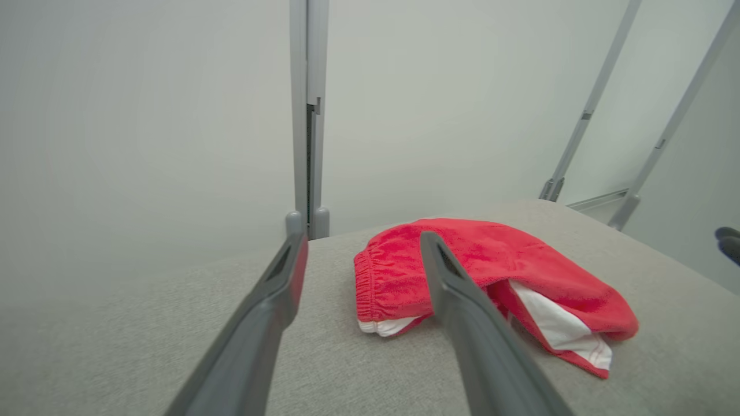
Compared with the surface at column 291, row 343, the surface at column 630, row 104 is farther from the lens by 847 millimetres.
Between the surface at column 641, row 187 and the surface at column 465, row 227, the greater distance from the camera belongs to the surface at column 641, row 187.
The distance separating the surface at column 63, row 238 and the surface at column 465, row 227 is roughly 678 millimetres.
